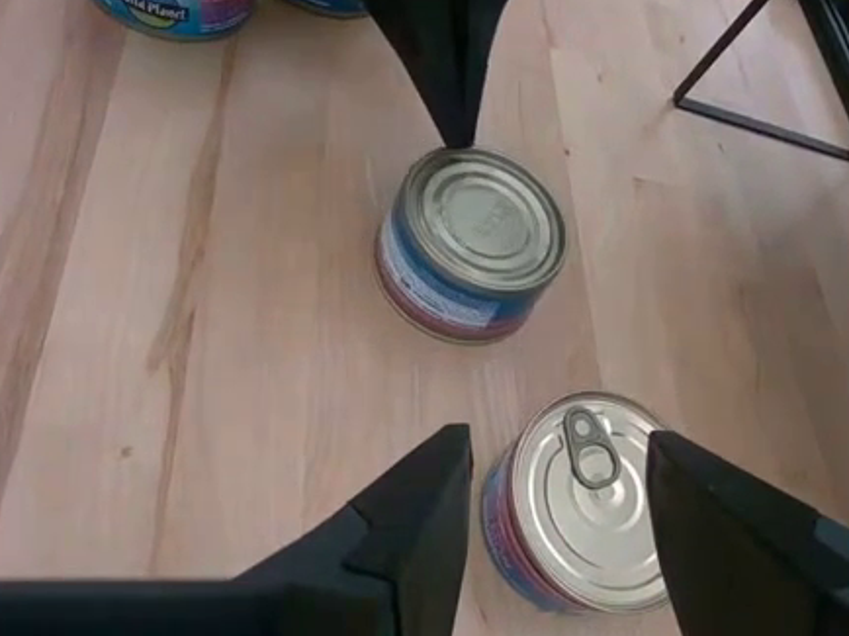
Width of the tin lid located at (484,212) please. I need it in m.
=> 0.077 m.
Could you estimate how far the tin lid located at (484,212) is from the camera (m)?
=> 0.282 m.
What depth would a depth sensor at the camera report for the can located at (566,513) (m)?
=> 0.235 m.
